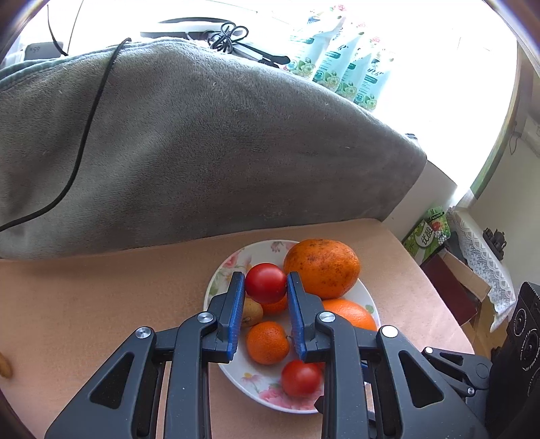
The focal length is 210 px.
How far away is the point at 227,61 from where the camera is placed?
0.371 feet

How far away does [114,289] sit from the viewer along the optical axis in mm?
148

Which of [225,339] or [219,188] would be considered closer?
[225,339]

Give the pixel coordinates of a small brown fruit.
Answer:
(5, 365)

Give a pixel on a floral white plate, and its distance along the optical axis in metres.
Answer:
(221, 275), 0.176 metres

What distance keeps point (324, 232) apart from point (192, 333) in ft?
0.852

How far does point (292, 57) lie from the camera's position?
11.02 inches

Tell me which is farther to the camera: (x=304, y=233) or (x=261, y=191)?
(x=304, y=233)

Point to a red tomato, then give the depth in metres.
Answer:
(266, 283), 0.115 metres

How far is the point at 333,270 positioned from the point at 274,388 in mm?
105

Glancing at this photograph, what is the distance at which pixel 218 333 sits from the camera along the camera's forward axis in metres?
0.072

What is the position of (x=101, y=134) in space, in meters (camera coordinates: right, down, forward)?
(-0.114, -0.062, 0.099)

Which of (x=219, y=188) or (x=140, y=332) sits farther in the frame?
(x=219, y=188)

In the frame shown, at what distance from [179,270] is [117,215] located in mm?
83

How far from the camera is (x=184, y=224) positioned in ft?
0.590

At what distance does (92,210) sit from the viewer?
0.117m

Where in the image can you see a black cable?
(80,158)

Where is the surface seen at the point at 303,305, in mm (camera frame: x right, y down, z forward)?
(17, 36, 87)

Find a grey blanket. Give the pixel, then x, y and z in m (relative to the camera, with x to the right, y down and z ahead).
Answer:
(203, 152), at (-0.045, -0.051, 0.136)

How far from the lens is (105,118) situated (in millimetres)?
94

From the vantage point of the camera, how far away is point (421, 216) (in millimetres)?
603

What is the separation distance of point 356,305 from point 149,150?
0.194 metres
